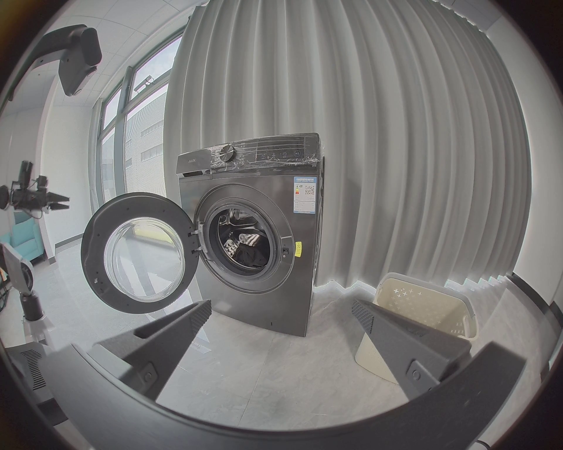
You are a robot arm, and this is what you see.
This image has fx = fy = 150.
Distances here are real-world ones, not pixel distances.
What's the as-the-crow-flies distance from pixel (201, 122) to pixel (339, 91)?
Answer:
About 35.3 inches.
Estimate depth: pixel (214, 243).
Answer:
About 25.1 inches.
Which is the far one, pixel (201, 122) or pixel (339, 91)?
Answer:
Pixel (201, 122).
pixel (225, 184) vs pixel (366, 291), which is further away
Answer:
Pixel (366, 291).
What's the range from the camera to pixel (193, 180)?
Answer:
About 21.6 inches.
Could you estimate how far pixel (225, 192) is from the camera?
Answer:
About 20.7 inches.
